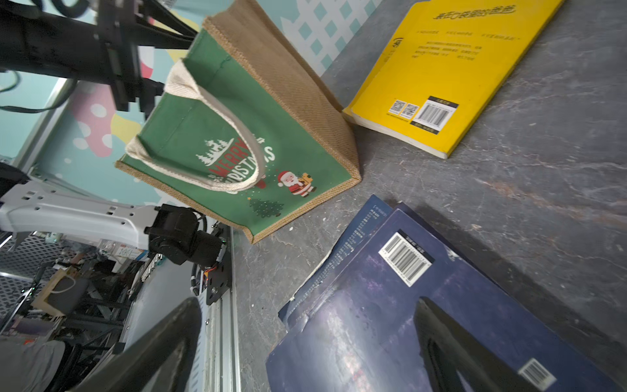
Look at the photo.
camera-to-point at (400,286) distance (millimeters): 180
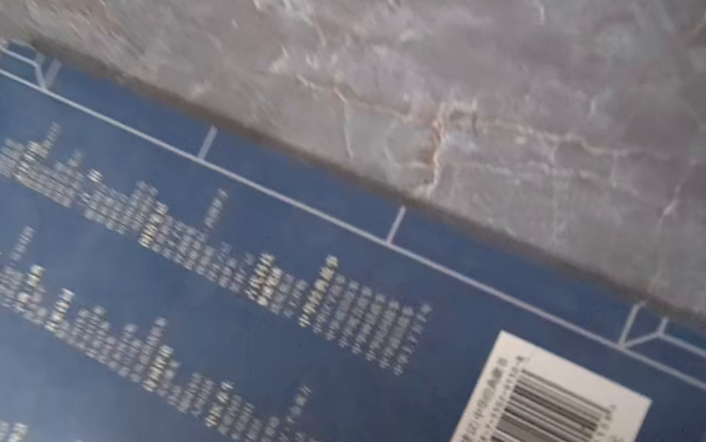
camera-to-point at (643,156) distance (millimeters): 149
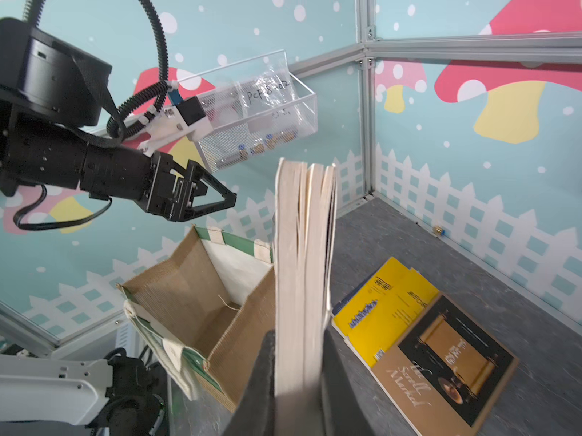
camera-to-point at (467,390) distance (millimeters): 388
